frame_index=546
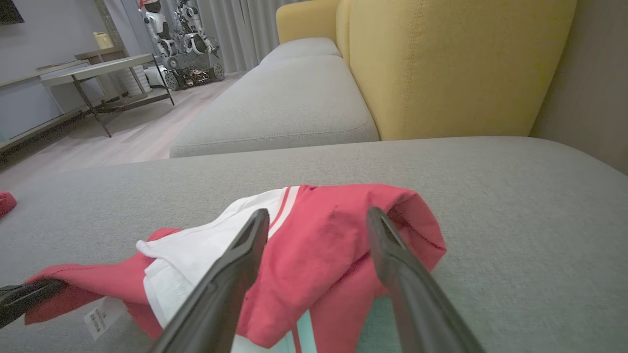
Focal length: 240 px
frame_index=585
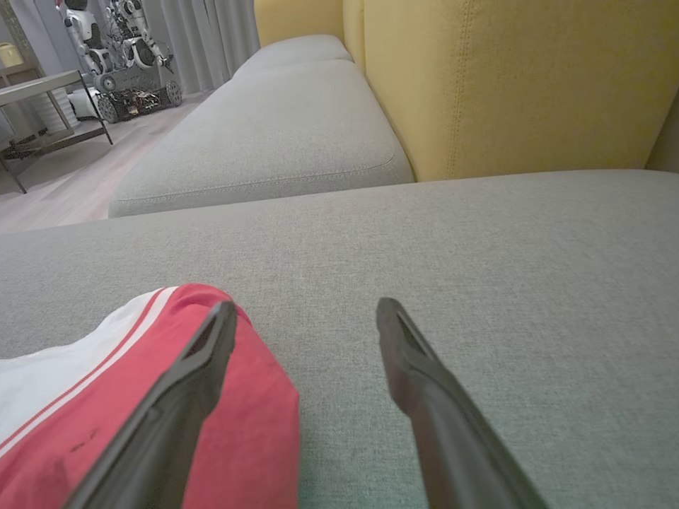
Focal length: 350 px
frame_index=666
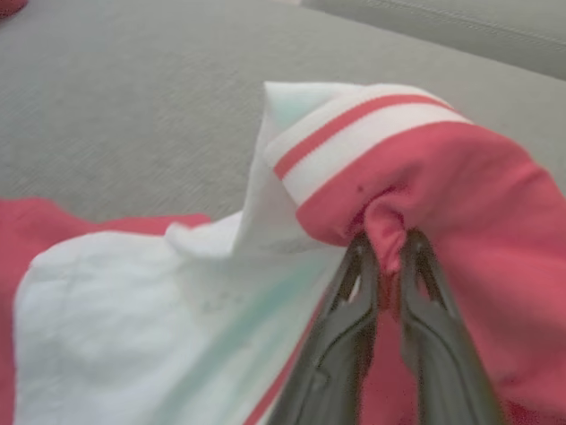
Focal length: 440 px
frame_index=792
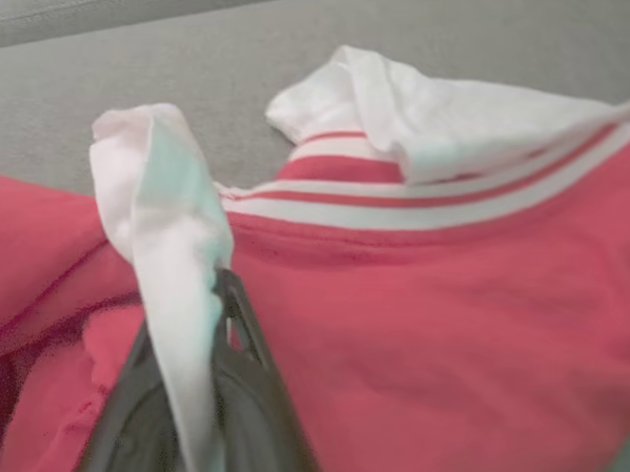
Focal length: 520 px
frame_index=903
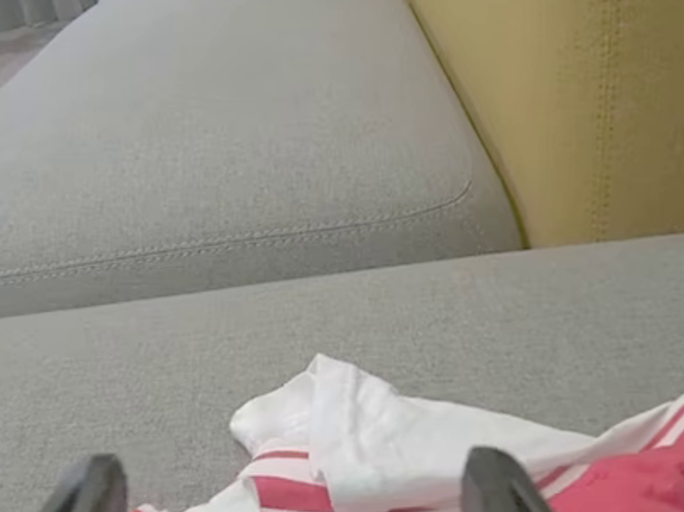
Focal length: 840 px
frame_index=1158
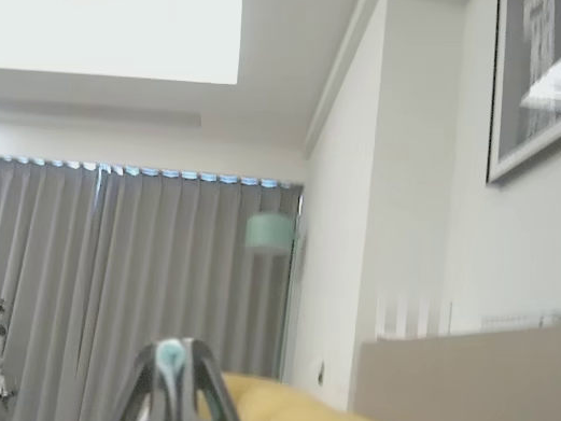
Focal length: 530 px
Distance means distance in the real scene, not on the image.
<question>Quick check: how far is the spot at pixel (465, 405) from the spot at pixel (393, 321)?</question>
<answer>roughly 33.2 inches</answer>
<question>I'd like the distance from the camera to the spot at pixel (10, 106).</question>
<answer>roughly 150.1 inches</answer>
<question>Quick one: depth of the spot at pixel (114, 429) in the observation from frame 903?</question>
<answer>roughly 12.6 inches</answer>
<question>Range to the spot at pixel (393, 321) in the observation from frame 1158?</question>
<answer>roughly 72.9 inches</answer>
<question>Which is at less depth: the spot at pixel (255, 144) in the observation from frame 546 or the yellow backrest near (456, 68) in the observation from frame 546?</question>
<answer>the yellow backrest near (456, 68) in the observation from frame 546</answer>
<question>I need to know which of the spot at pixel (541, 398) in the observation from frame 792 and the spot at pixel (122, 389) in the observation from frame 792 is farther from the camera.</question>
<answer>the spot at pixel (541, 398) in the observation from frame 792</answer>
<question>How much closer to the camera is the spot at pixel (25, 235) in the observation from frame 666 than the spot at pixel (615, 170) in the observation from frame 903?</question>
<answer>12.7 inches</answer>
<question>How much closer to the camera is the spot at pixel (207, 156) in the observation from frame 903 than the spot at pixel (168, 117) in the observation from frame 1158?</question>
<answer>125.5 inches</answer>
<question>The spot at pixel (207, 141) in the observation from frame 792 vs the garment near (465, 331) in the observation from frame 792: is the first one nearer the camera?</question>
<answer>nope</answer>
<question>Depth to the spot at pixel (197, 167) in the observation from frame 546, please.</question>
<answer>roughly 15.8 inches</answer>
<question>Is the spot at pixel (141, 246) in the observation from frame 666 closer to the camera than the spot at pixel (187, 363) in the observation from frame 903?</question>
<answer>yep</answer>
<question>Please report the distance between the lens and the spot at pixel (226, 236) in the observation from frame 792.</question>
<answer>roughly 4.4 inches</answer>
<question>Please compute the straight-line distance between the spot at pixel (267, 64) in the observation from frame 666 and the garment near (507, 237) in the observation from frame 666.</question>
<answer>roughly 10.4 inches</answer>
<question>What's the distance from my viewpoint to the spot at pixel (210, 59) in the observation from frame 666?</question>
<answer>roughly 13.6 inches</answer>
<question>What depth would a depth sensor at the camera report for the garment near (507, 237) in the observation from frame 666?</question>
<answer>roughly 4.3 inches</answer>
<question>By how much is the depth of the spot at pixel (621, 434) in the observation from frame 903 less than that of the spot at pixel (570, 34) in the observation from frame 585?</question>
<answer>7.1 inches</answer>
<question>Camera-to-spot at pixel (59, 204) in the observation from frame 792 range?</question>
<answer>roughly 4.3 inches</answer>
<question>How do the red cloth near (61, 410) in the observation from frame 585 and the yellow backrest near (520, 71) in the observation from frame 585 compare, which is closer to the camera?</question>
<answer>the red cloth</answer>
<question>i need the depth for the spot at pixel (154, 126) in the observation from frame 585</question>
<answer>roughly 97.6 inches</answer>
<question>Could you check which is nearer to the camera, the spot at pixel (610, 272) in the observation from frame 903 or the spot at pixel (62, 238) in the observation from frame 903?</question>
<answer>the spot at pixel (610, 272) in the observation from frame 903</answer>
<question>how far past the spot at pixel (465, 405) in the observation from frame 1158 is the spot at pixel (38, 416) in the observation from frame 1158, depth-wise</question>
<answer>roughly 92.7 inches</answer>
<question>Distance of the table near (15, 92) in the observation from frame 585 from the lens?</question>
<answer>roughly 62.7 inches</answer>
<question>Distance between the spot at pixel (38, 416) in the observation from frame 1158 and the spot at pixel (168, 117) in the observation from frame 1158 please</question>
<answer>roughly 91.8 inches</answer>
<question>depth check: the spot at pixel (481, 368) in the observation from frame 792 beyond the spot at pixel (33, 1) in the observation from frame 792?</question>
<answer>nope</answer>
